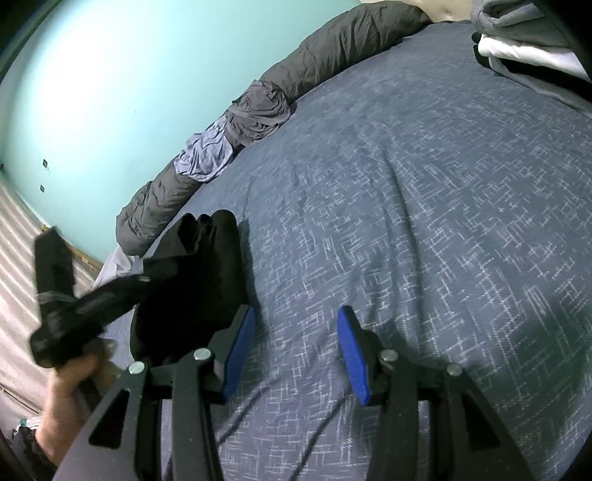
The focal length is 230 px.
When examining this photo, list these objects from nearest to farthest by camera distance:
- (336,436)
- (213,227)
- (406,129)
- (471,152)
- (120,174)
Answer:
1. (336,436)
2. (471,152)
3. (406,129)
4. (213,227)
5. (120,174)

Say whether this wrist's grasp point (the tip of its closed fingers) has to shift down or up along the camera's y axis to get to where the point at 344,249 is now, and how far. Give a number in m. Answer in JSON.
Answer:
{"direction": "up", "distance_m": 0.040}

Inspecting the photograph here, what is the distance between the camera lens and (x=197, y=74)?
78.8cm

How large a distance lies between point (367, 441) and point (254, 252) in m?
0.247

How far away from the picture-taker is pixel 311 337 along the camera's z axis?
0.171 metres

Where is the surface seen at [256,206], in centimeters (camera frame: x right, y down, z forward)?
(-6.4, -7.7, 36.9)

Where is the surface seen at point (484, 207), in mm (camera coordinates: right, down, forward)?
(135, -33, 118)

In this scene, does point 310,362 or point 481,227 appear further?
point 310,362

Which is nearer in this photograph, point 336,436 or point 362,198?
point 336,436

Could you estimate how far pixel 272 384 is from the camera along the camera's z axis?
0.167m

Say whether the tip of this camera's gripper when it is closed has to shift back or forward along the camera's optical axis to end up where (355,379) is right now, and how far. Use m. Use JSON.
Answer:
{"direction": "back", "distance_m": 0.054}

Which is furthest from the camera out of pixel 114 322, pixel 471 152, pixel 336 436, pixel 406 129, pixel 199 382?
pixel 114 322

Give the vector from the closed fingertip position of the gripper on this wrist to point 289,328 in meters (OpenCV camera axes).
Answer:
(-0.006, 0.029, 0.062)

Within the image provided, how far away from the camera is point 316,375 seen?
5.80 inches

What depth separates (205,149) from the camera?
746mm

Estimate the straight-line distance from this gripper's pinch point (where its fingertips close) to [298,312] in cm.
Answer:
6.7

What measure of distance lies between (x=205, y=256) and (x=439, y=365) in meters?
0.248

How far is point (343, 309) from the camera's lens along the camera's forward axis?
0.112m

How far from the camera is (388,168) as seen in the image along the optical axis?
21.1 centimetres

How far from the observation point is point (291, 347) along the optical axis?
0.178 m

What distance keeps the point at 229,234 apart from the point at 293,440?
10.01 inches

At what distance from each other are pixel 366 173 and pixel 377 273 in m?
0.125

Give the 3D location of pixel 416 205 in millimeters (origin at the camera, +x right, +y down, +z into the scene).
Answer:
(99, -39, 165)

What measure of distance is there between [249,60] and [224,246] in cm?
105.1

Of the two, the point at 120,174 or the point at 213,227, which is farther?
the point at 120,174

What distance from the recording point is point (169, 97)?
84.4 cm

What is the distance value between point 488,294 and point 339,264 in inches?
4.86
